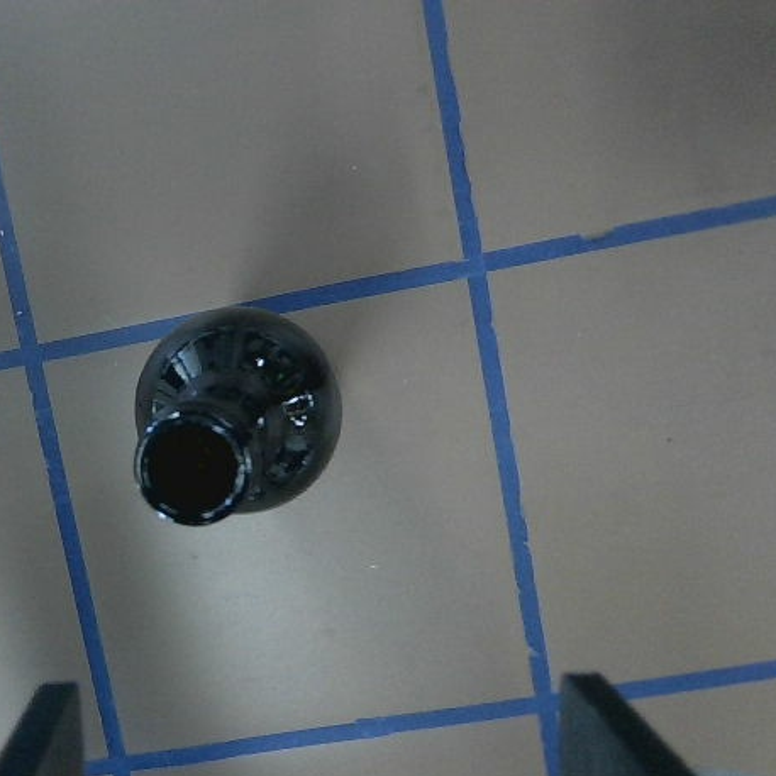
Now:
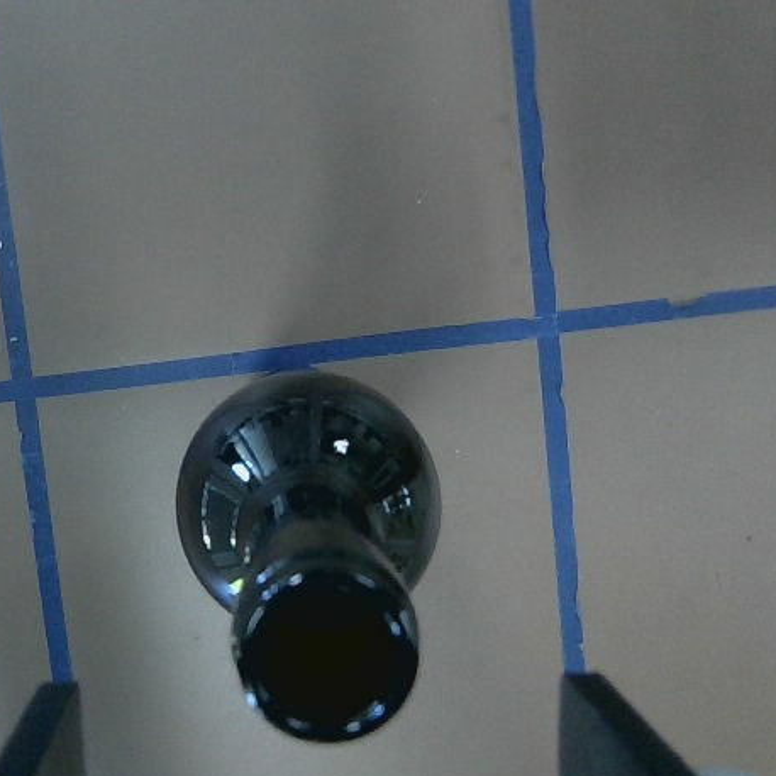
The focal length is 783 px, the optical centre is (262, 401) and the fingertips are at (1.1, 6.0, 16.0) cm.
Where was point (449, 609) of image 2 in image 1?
[409, 519]
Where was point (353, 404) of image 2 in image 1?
[272, 331]
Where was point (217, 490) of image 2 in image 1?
[164, 400]
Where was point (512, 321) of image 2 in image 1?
[444, 264]
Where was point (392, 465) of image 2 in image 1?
[298, 377]
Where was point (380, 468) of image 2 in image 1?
[288, 379]
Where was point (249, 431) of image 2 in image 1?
[185, 352]
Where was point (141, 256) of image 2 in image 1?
[120, 234]
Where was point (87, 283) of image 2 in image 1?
[77, 261]
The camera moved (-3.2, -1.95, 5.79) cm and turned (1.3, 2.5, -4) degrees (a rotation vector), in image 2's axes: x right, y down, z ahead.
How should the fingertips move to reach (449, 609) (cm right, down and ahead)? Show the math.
Match in image 1: (409, 519)
Lens distortion: small
Corrected for the turn = (409, 519) rotated by (-1.3, -2.5, 4) degrees = (365, 545)
Shift in x = 365 − 449 = -84 px
Pixels from centre = 365 − 262 = 103 px
Depth = (focal length × move right − pixels from centre × move ahead) ÷ shift = (783 × (-3.2) − 103 × 5.79) ÷ (-84) = (-2505.6 − 596.37) ÷ (-84) = -3101.97 ÷ (-84) = 36.9 cm
Right of the camera = (x − centre x) × depth ÷ focal length = (449 − 262) × 36.9 ÷ 783 = 8.8 cm
Down from the camera = (y − centre y) × depth ÷ focal length = (609 − 401) × 36.9 ÷ 783 = 9.8 cm
Offset = (right, down, depth) − fingertips = (8.8, 9.8, 36.9) − (1.1, 6.0, 16.0) = (7.7, 3.8, 20.9) cm
Between the fingers? no
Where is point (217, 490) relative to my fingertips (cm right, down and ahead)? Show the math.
Match in image 1: (164, 400)
Lens distortion: small
Corrected for the turn = (164, 400) rotated by (-1.3, -2.5, 4) degrees = (129, 410)
Shift in x = 129 − 217 = -88 px
Pixels from centre = 129 − 262 = -133 px
Depth = (focal length × move right − pixels from centre × move ahead) ÷ shift = (783 × (-3.2) − (-133) × 5.79) ÷ (-88) = (-2505.6 − (-770.07)) ÷ (-88) = -1735.53 ÷ (-88) = 19.7 cm
Right of the camera = (x − centre x) × depth ÷ focal length = (217 − 262) × 19.7 ÷ 783 = -1.1 cm
Down from the camera = (y − centre y) × depth ÷ focal length = (490 − 401) × 19.7 ÷ 783 = 2.2 cm
Offset = (right, down, depth) − fingertips = (-1.1, 2.2, 19.7) − (1.1, 6.0, 16.0) = (-2.2, -3.8, 3.7) cm
Between the fingers? no
